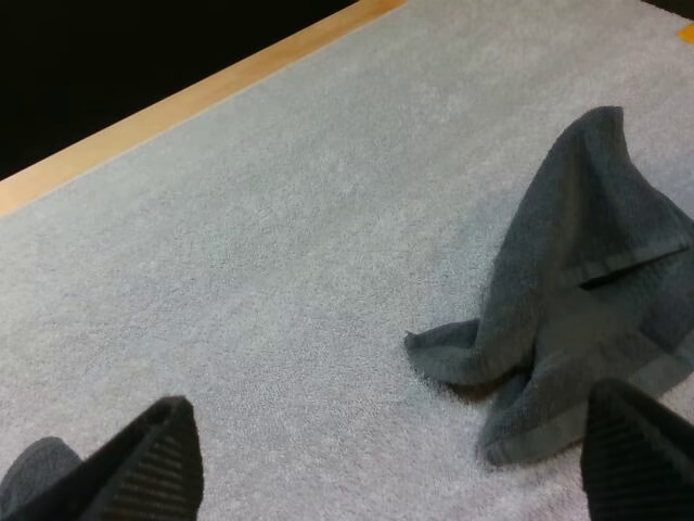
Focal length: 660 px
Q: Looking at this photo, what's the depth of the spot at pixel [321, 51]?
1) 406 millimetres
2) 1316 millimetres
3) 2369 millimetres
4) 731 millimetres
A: 4
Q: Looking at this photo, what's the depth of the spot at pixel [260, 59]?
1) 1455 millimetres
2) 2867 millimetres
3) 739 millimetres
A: 3
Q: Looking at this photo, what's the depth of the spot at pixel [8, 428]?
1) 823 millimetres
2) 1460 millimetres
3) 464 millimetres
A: 3
